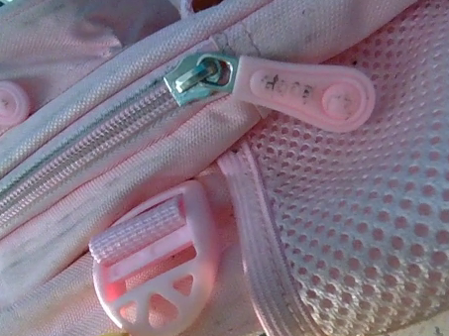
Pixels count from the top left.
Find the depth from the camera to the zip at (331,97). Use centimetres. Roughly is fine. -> 9 centimetres
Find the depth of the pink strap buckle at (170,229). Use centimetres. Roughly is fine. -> 10 centimetres
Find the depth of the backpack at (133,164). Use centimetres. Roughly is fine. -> 10 centimetres
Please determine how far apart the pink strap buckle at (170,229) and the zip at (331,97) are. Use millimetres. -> 50 millimetres
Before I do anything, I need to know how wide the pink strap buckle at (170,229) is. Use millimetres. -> 34 millimetres
